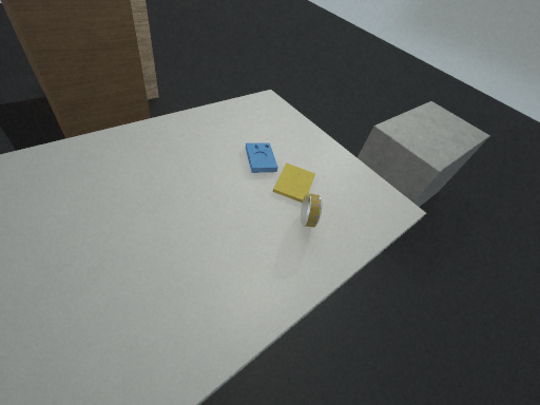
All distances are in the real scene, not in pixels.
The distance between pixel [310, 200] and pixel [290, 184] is 14.5 cm.
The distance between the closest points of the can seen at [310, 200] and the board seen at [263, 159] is 14.7 cm.
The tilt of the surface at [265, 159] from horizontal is 6°.
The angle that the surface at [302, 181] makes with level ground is 0°.
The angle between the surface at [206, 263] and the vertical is 90°.
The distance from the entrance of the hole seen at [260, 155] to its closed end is 0.5 cm.
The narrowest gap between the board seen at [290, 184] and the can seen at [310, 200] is 2.3 cm.
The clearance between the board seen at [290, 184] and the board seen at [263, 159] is 1.5 cm.
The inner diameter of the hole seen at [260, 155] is 4.0 cm.
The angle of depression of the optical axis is 49°.
